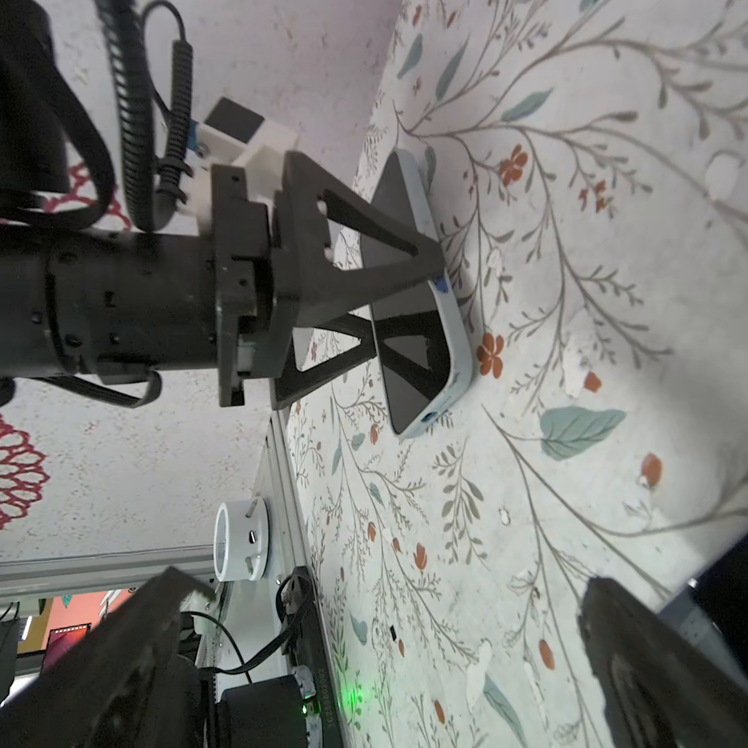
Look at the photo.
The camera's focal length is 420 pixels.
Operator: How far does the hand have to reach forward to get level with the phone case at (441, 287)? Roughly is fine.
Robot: Around 13 centimeters to go.
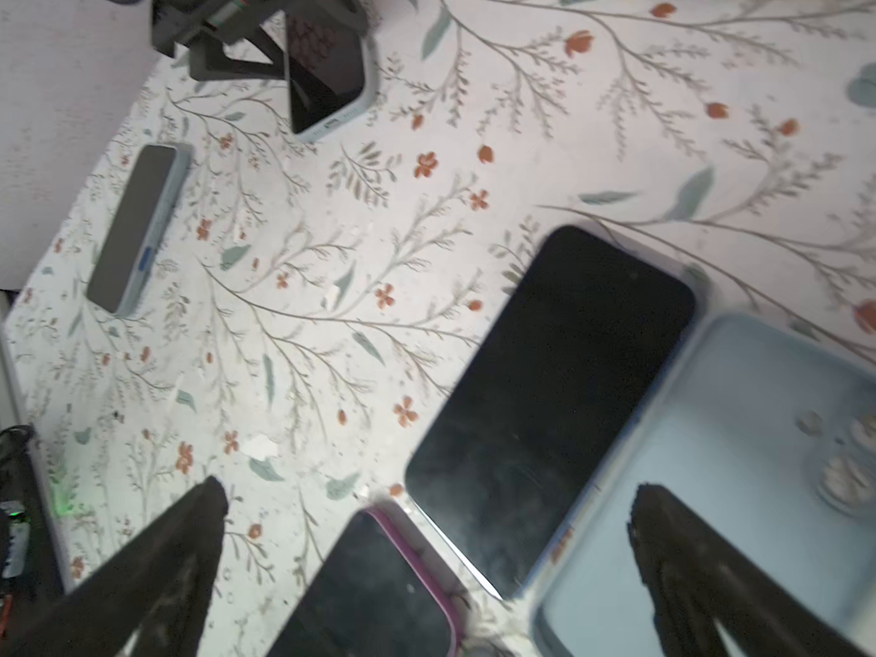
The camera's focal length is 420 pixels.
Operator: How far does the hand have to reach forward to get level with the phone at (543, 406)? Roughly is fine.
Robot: Around 8 centimeters to go.
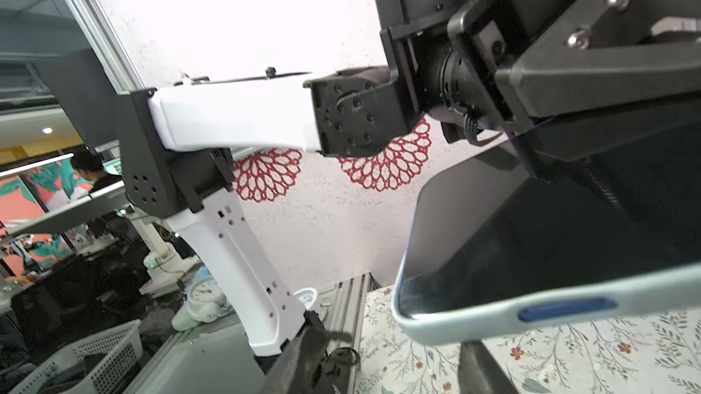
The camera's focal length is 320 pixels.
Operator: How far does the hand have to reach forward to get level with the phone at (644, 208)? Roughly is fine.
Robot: Around 1 centimeter to go.
